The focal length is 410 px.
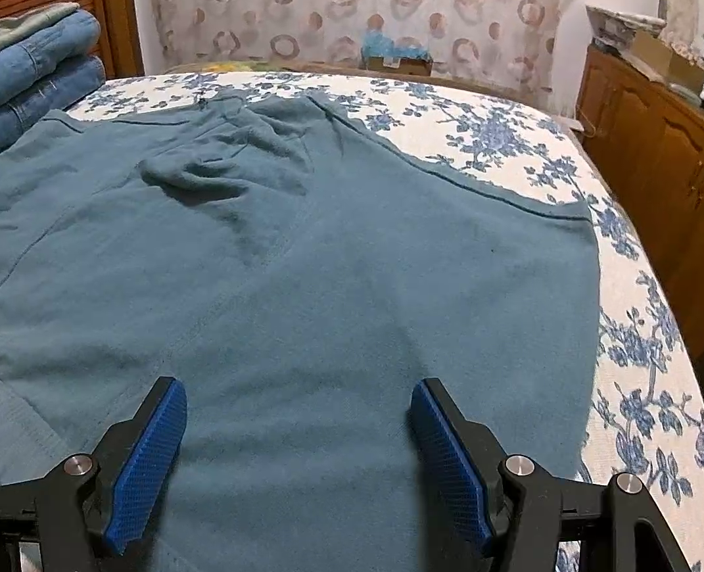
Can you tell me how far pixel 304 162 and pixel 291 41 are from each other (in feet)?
6.671

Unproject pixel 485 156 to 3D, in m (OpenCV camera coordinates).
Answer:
(0.099, -0.092, 0.280)

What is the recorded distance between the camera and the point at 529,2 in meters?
1.541

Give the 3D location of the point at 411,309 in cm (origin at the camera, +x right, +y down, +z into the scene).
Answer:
(2.4, 0.9, 16.2)

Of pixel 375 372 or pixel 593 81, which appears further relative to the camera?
pixel 593 81

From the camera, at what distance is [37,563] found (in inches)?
2.90

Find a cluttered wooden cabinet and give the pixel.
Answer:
(695,175)

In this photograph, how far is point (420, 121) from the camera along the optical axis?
31.8 cm

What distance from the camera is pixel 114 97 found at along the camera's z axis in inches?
14.17

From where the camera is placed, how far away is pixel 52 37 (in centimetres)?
29.0

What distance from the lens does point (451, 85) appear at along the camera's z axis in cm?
131.8

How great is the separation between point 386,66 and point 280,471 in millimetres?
1924

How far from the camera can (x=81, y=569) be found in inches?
1.67

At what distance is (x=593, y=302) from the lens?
0.570 ft

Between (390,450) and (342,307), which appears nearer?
(390,450)

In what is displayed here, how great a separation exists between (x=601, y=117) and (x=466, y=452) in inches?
82.32

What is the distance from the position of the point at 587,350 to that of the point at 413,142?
0.192 meters

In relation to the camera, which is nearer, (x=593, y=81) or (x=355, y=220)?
(x=355, y=220)
